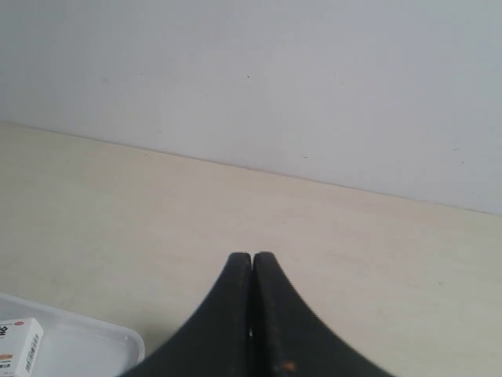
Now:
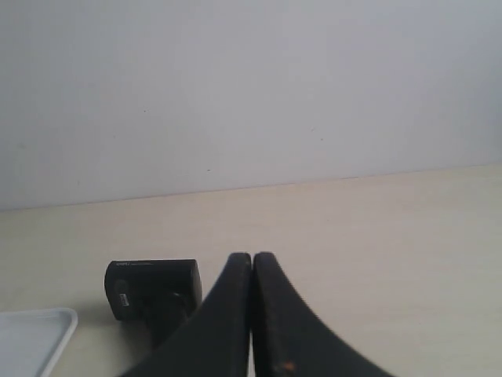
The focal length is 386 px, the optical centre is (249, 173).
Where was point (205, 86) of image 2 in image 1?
[330, 69]
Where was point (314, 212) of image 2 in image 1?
[423, 261]
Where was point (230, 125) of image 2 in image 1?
[347, 120]
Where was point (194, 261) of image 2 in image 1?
hidden
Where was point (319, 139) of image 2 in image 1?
[456, 162]
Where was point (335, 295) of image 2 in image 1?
out of view
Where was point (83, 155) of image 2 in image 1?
[168, 108]
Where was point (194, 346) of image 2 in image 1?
on the gripper
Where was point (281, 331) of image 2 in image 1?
on the gripper
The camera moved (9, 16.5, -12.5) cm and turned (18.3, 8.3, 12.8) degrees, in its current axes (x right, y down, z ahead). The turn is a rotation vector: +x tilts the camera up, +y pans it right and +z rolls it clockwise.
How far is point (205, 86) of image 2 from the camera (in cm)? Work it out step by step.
Same point in image 1: (330, 69)
Lens distortion: small
Corrected for the turn = (330, 69) rotated by (-18.3, -8.3, -12.8) degrees = (261, 186)
Shift in y = 186 − 86 = 100 px
Pixels from centre = 186 − 173 = 13 px
Depth = (focal length × move down − pixels from centre × move ahead) / shift = (386 × 16.5 − 13 × (-12.5)) / 100 = (6369 − (-162.5)) / 100 = 6531.5 / 100 = 65.3 cm
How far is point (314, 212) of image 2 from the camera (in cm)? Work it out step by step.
Same point in image 1: (423, 261)
Lens distortion: small
Corrected for the turn = (423, 261) rotated by (-18.3, -8.3, -12.8) degrees = (405, 355)
Shift in y = 355 − 212 = 143 px
Pixels from centre = 355 − 173 = 182 px
Depth = (focal length × move down − pixels from centre × move ahead) / shift = (386 × 16.5 − 182 × (-12.5)) / 143 = (6369 − (-2275)) / 143 = 8644 / 143 = 60.4 cm
